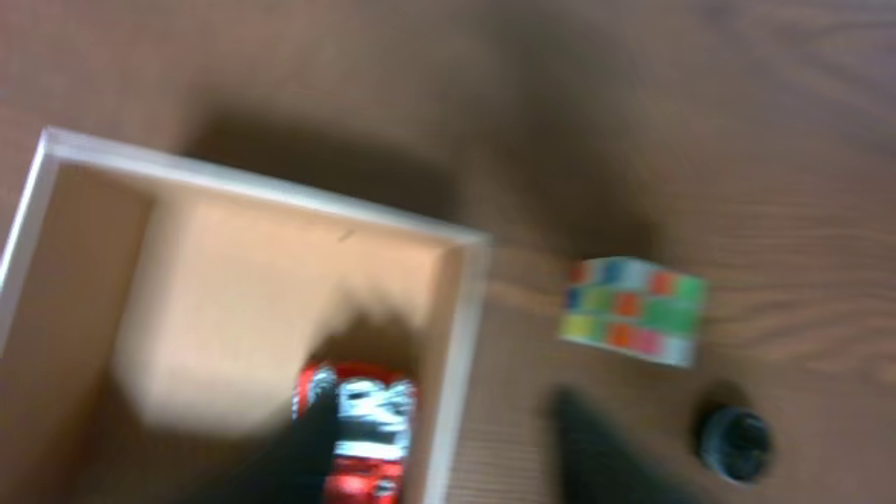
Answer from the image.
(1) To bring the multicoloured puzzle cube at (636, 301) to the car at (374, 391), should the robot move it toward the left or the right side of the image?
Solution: left
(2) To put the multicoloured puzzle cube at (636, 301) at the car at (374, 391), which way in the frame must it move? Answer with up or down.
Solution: down
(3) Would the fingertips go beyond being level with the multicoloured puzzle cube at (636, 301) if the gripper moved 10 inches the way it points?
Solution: yes
